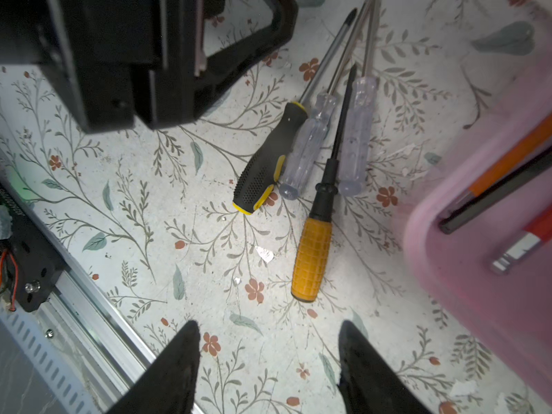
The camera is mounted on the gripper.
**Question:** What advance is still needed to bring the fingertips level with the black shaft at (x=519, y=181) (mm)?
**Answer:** approximately 67 millimetres

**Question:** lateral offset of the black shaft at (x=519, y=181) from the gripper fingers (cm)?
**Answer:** 15.3 centimetres right

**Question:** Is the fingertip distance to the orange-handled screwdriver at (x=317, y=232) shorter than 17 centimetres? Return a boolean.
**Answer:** true

